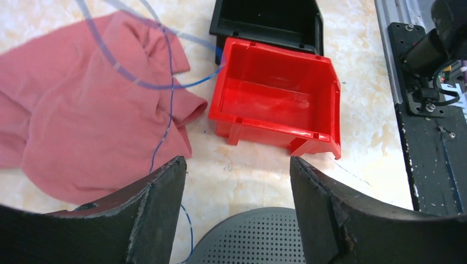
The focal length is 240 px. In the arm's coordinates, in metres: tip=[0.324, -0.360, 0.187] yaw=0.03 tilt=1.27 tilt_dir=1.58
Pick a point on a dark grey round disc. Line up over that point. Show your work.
Dark grey round disc: at (255, 237)
Where the gripper would land: (231, 199)
Gap right in the picture ≈ 0.023 m
Gap up in the picture ≈ -0.046 m
Picture right, in the arm's axes = (cos(yaw), sin(yaw)) = (cos(0.03), sin(0.03)) = (1.000, 0.030)
Picture up, in the arm's axes = (-sin(yaw), cos(yaw)) = (-0.030, 1.000)
Move = gap right · picture right + gap up · picture up = 0.023 · (1.000, 0.030) + (-0.046) · (-0.030, 1.000) = (0.024, -0.045) m
New position = tip + move = (0.324, -0.360) + (0.024, -0.045) = (0.348, -0.405) m
Distance to move = √(0.024² + (-0.045)²) = 0.051 m
Lined up before moving (within 0.02 m)? 0.051 ≥ 0.02, so no
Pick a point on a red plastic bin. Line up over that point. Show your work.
Red plastic bin: at (276, 104)
Where the gripper would land: (231, 199)
Gap right in the picture ≈ 0.068 m
Gap up in the picture ≈ 0.143 m
Picture right, in the arm's axes = (cos(yaw), sin(yaw)) = (cos(0.03), sin(0.03)) = (1.000, 0.030)
Picture up, in the arm's axes = (-sin(yaw), cos(yaw)) = (-0.030, 1.000)
Move = gap right · picture right + gap up · picture up = 0.068 · (1.000, 0.030) + 0.143 · (-0.030, 1.000) = (0.064, 0.145) m
New position = tip + move = (0.324, -0.360) + (0.064, 0.145) = (0.388, -0.215) m
Distance to move = √(0.064² + 0.145²) = 0.158 m
Lined up before moving (within 0.02 m)? 0.158 ≥ 0.02, so no
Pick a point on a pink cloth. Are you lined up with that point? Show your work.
Pink cloth: at (85, 121)
Where the gripper would land: (231, 199)
Gap right in the picture ≈ -0.165 m
Gap up in the picture ≈ 0.073 m
Picture right, in the arm's axes = (cos(yaw), sin(yaw)) = (cos(0.03), sin(0.03)) = (1.000, 0.030)
Picture up, in the arm's axes = (-sin(yaw), cos(yaw)) = (-0.030, 1.000)
Move = gap right · picture right + gap up · picture up = -0.165 · (1.000, 0.030) + 0.073 · (-0.030, 1.000) = (-0.167, 0.068) m
New position = tip + move = (0.324, -0.360) + (-0.167, 0.068) = (0.157, -0.292) m
Distance to move = √((-0.167)² + 0.068²) = 0.180 m
Lined up (within 0.02 m)? 0.180 ≥ 0.02, so no
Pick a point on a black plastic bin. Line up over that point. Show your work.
Black plastic bin: at (281, 23)
Where the gripper would land: (231, 199)
Gap right in the picture ≈ 0.084 m
Gap up in the picture ≈ 0.297 m
Picture right, in the arm's axes = (cos(yaw), sin(yaw)) = (cos(0.03), sin(0.03)) = (1.000, 0.030)
Picture up, in the arm's axes = (-sin(yaw), cos(yaw)) = (-0.030, 1.000)
Move = gap right · picture right + gap up · picture up = 0.084 · (1.000, 0.030) + 0.297 · (-0.030, 1.000) = (0.075, 0.300) m
New position = tip + move = (0.324, -0.360) + (0.075, 0.300) = (0.399, -0.060) m
Distance to move = √(0.075² + 0.300²) = 0.309 m
Lined up before moving (within 0.02 m)? 0.309 ≥ 0.02, so no
